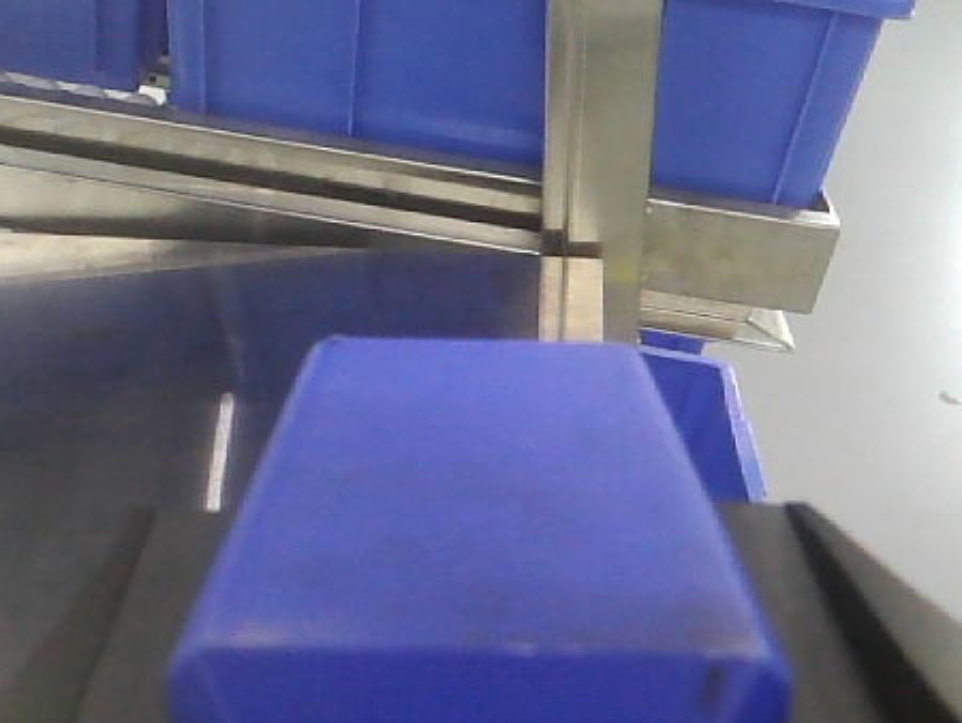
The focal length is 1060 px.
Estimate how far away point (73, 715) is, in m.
0.081
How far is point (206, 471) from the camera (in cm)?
48.3
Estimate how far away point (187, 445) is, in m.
0.500
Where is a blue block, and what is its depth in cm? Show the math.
Location: (477, 623)
Endpoints: (206, 589), (749, 589)
Size in pixels = 749 - 206 = 543 px
True size ≈ 3.8 cm
Distance = focal length · true size / size in pixels = 1060 · 3.8 / 543 = 7.4 cm
